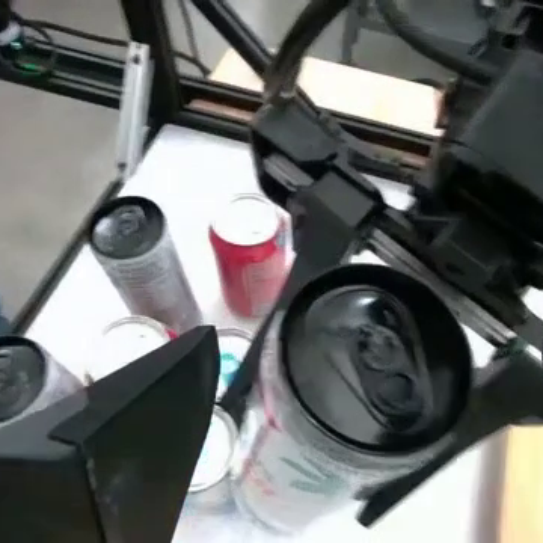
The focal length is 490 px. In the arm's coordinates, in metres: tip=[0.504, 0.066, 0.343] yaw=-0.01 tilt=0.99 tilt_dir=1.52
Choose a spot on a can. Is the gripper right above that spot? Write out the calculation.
Can: at (365, 370)
Going straight down, the gripper lands at: (369, 381)
Offset right in the picture ≈ 0.000 m
Offset up in the picture ≈ 0.003 m
Picture right, in the arm's axes = (cos(yaw), sin(yaw)) = (cos(-0.01), sin(-0.01)) = (1.000, -0.010)
Picture up, in the arm's axes = (-sin(yaw), cos(yaw)) = (0.010, 1.000)
Move = offset right × picture right + offset up × picture up = 0.000 × (1.000, -0.010) + 0.003 × (0.010, 1.000) = (0.000, 0.003) m
Goal = tip + move = (0.504, 0.066) + (0.000, 0.003) = (0.504, 0.069) m
Distance to move = √(0.000² + 0.003²) = 0.003 m
Lined up (within 0.02 m)? 0.003 < 0.02, so yes
